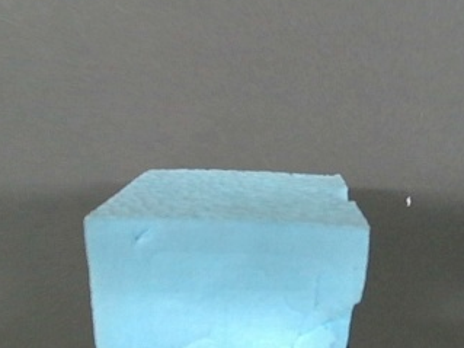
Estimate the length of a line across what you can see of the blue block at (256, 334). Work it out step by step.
Actual size: about 5.3 cm
Endpoints: (93, 327), (346, 338)
Size in pixels = sqrt((346 - 93)^2 + (338 - 327)^2) = 253 px
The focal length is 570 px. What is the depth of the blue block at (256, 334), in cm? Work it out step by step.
Distance = focal length * actual size / size in pixels = 570 * 5.3 / 253 = 11.9 cm
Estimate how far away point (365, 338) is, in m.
0.236
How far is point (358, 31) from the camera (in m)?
0.215
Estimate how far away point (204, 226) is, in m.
0.114
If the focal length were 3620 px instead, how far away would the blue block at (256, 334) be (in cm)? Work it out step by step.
Distance = focal length * actual size / size in pixels = 3620 * 5.3 / 253 = 75.8 cm
